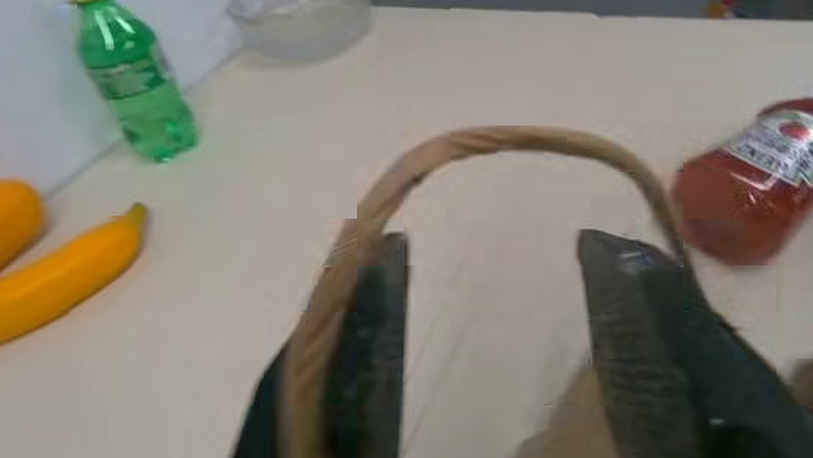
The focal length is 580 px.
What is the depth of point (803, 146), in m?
0.323
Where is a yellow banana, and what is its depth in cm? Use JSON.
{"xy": [37, 293], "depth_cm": 36.6}
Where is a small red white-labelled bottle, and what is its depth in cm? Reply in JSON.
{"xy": [746, 194], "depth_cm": 30.8}
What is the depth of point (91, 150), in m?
0.524
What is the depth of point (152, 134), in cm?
49.9
